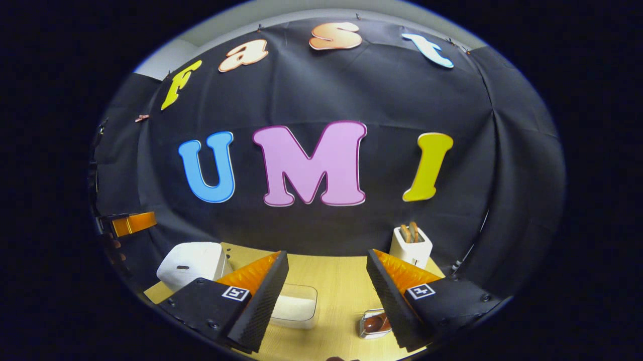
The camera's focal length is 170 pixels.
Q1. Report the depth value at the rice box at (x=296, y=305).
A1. 38.1 cm.

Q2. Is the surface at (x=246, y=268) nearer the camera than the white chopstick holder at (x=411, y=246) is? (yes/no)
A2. Yes.

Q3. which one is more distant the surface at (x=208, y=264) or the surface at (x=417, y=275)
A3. The surface at (x=208, y=264).

